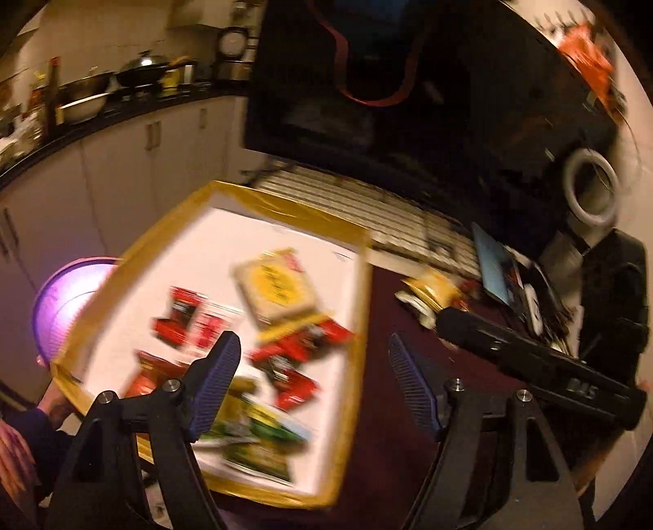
nearest pick (point 243,316, point 172,204) ... point 243,316
nearest pick (point 454,220, point 503,279) ... point 503,279
camera-to-point 266,87 distance (inches) ... 13
depth of point 509,191 (inches) ... 14
distance camera to point 289,210 (inches) ... 13
point 289,210 to point 503,279 straight line (inches) ... 16
